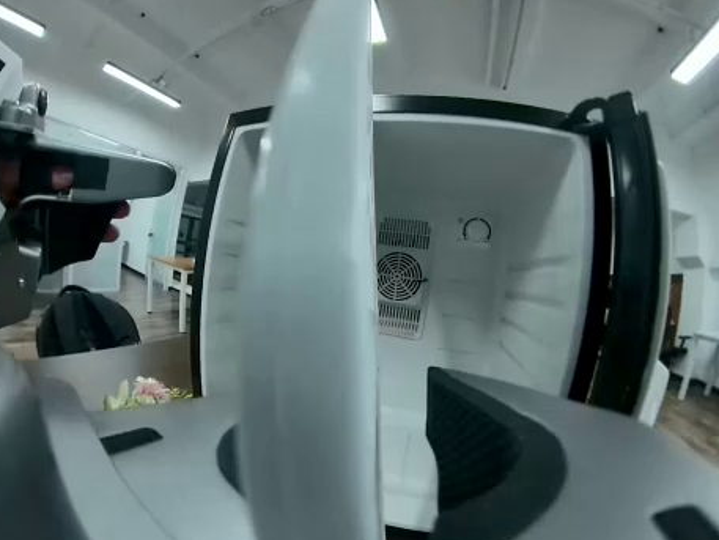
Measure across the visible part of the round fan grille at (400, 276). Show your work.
True span ≈ 7.8 cm
Endpoints: (400, 252), (400, 299)
Apparent span = 299 - 252 = 47 px
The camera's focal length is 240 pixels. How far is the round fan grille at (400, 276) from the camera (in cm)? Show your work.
Distance from the camera = focal length * true span / apparent span = 240 * 7.8 / 47 = 39.8 cm
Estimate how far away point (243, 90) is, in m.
2.99
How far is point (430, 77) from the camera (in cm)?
252.5
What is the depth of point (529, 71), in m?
2.06
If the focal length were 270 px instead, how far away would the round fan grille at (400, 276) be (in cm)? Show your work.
Distance from the camera = focal length * true span / apparent span = 270 * 7.8 / 47 = 44.8 cm
